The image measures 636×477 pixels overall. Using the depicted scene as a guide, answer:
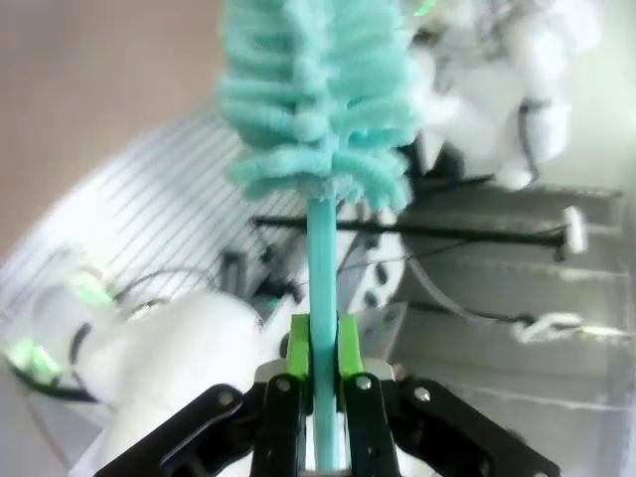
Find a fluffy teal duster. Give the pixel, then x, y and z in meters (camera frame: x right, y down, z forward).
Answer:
[313, 99], at (-0.002, -0.046, 0.110)

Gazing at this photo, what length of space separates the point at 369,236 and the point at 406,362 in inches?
70.35

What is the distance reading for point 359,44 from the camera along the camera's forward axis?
109 mm

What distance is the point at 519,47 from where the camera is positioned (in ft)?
1.543

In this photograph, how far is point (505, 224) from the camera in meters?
3.262

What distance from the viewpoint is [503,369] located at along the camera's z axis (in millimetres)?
2294

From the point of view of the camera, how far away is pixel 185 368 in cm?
29.5

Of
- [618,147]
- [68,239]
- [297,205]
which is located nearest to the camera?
[68,239]

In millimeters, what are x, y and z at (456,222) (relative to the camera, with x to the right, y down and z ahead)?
(1412, -223, 3500)

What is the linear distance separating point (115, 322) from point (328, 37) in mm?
417

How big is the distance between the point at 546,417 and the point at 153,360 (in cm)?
256.0

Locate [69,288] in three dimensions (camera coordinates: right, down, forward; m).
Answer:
(-0.392, 0.070, 0.471)

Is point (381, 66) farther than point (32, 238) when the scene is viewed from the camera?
No

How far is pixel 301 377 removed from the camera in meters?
0.119

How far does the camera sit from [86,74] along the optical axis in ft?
1.236

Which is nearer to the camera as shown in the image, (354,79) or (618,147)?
(354,79)

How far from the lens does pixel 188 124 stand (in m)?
0.703

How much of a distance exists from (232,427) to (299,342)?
46 mm
